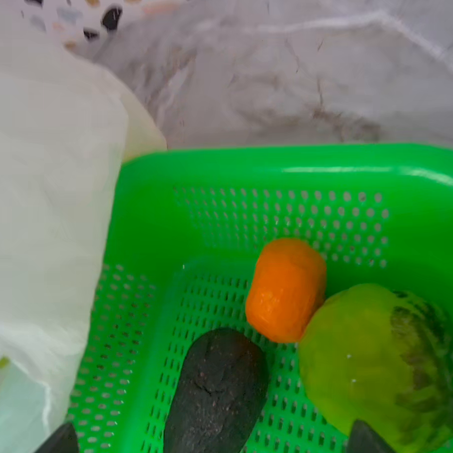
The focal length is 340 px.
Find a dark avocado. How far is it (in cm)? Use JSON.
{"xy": [216, 408], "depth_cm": 19.5}
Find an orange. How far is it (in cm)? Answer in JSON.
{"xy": [285, 289], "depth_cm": 19.7}
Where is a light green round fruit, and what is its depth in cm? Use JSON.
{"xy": [380, 360], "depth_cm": 14.4}
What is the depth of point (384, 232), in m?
0.184
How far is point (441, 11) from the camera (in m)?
0.271
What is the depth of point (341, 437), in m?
0.203
